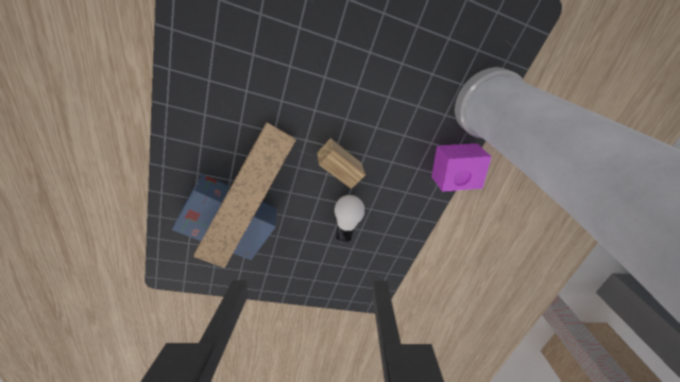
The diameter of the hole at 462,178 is 2.6cm.
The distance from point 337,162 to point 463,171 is 17.9cm.
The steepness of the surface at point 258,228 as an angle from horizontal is 0°.
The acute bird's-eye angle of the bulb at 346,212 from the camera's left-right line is 81°.
